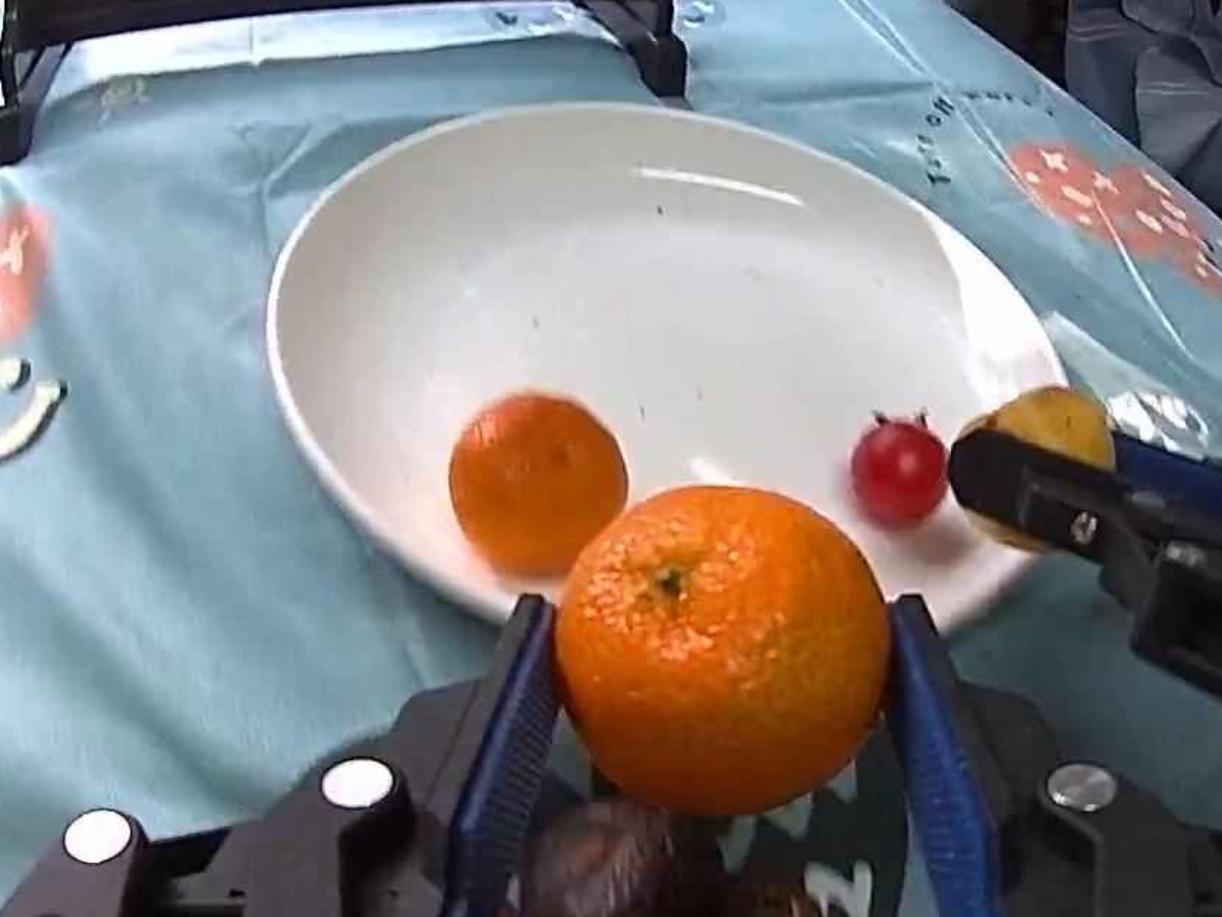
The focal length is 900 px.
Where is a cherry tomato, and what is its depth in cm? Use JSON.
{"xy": [895, 472], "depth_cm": 25.0}
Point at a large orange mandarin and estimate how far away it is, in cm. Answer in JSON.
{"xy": [724, 645], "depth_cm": 10.0}
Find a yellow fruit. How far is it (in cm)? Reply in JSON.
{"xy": [1054, 428], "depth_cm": 19.0}
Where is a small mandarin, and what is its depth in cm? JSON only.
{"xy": [537, 481], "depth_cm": 20.9}
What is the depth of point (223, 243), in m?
0.295
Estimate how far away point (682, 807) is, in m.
0.105
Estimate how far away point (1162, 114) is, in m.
0.972
